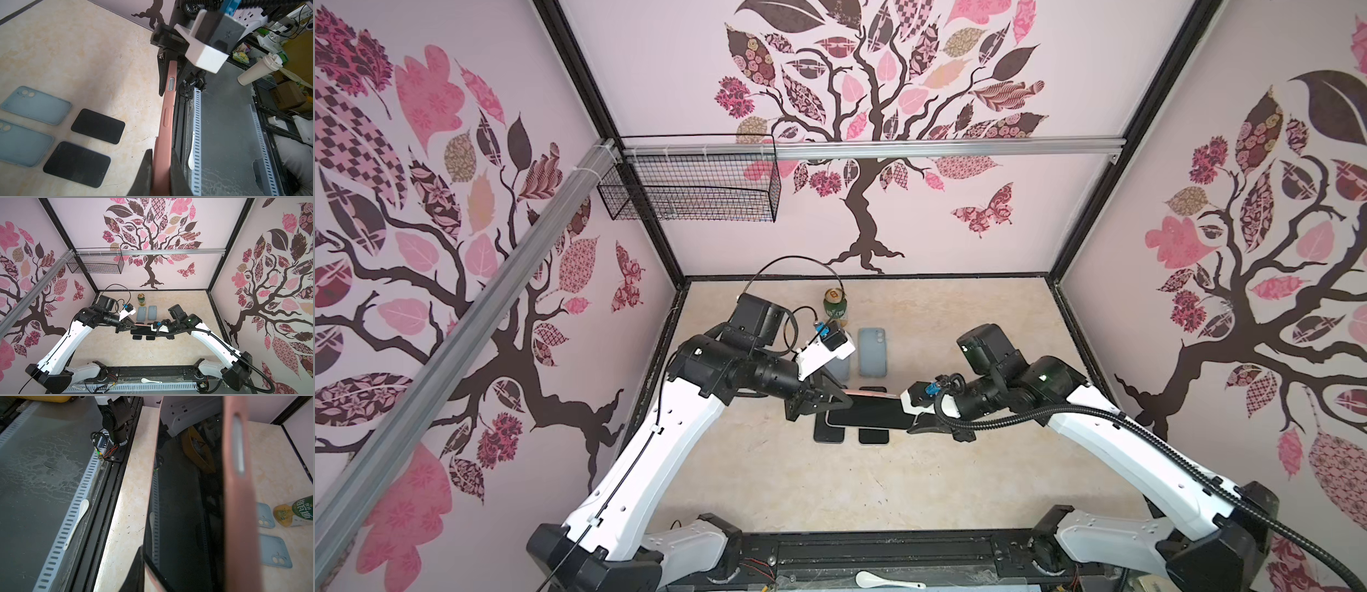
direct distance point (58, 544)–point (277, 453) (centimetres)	84
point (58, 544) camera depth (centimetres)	28
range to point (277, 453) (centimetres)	47
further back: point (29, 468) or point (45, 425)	point (45, 425)
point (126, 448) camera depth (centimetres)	43
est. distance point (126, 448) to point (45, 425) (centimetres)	36
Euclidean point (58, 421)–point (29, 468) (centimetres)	23
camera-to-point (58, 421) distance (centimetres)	47
